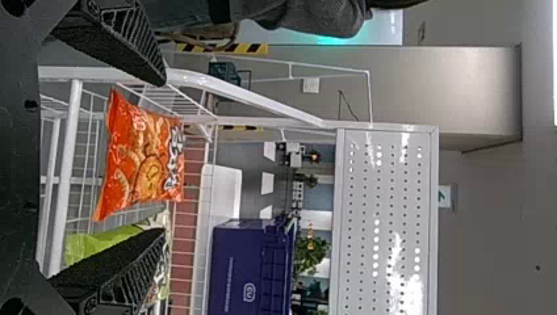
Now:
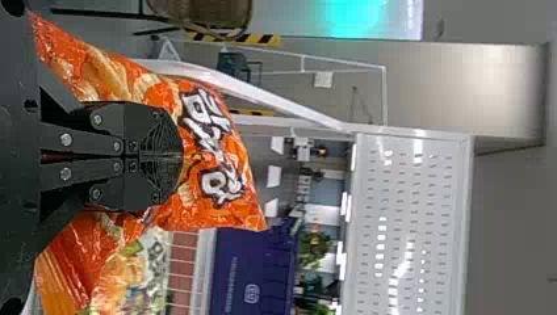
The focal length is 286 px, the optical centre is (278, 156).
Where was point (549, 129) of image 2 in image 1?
[525, 125]
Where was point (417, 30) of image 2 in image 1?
[399, 36]
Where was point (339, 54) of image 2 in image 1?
[325, 60]
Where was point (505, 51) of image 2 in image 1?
[480, 53]
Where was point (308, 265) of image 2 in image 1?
[305, 271]
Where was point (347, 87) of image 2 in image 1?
[333, 92]
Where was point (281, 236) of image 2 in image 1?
[276, 236]
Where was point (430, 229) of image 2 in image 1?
[406, 212]
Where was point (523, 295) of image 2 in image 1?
[511, 285]
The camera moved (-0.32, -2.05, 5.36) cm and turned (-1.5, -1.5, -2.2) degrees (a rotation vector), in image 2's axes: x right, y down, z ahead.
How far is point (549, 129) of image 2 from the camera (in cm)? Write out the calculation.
Match in image 1: (525, 125)
Lens distortion: small
Corrected for the turn = (525, 125) rotated by (1.5, 1.5, 2.2) degrees = (540, 126)
Shift in x = 540 - 549 = -9 px, too small to triangulate
Depth by eye ≈ 188.9 cm
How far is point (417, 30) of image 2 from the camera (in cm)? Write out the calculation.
Match in image 1: (399, 36)
Lens distortion: small
Corrected for the turn = (399, 36) rotated by (1.5, 1.5, 2.2) degrees = (414, 31)
Shift in x = 414 - 417 = -3 px, too small to triangulate
Depth by eye ≈ 231.0 cm
